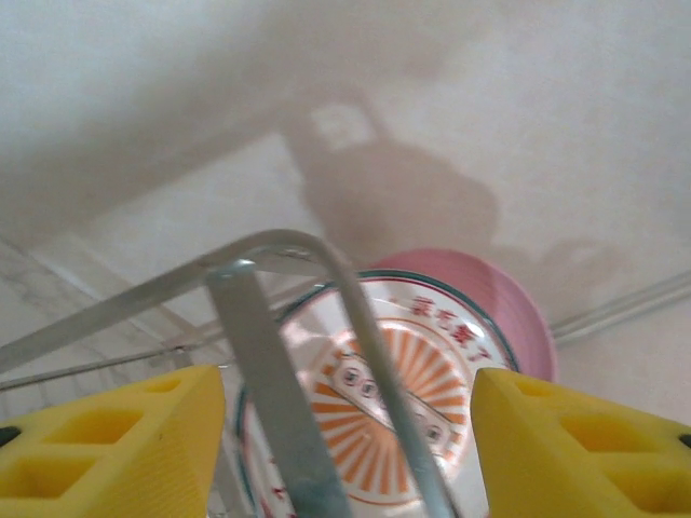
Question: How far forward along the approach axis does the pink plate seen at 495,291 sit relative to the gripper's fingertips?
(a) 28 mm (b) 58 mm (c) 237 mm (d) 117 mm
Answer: c

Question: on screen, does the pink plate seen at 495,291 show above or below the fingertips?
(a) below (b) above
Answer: b

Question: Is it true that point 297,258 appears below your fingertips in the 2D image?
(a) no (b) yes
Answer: a

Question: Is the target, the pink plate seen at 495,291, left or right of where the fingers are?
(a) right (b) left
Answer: a

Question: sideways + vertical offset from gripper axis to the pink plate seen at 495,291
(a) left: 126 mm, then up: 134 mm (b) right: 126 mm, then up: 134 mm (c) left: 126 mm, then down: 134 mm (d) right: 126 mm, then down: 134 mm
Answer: d

